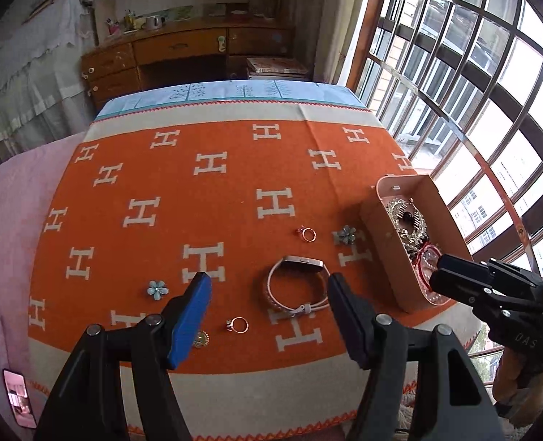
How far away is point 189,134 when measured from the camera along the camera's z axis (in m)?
0.342

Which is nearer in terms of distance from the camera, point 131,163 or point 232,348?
point 232,348

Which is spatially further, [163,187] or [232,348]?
[163,187]

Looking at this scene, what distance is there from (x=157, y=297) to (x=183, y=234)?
0.265 ft

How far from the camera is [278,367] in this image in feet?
0.593

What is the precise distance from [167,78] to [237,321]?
1.335m

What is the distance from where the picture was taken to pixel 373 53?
70.0 centimetres

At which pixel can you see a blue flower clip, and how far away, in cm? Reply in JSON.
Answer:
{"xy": [157, 288], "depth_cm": 19.6}

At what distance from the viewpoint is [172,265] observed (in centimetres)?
22.5

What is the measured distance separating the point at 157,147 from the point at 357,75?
3.185 ft

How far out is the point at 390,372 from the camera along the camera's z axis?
0.048 metres

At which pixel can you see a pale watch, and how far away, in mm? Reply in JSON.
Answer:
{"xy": [297, 283], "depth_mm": 229}

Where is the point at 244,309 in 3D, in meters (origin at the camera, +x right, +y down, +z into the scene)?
(-0.027, 0.089, 0.210)

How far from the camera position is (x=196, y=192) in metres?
0.279

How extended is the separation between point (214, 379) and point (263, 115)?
16.40 inches

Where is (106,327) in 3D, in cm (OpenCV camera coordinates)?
(-18.2, 11.9, 17.3)

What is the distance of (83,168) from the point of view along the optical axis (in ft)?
0.927

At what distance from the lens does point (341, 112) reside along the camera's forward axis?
1.414 feet

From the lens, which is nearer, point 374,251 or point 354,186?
point 374,251
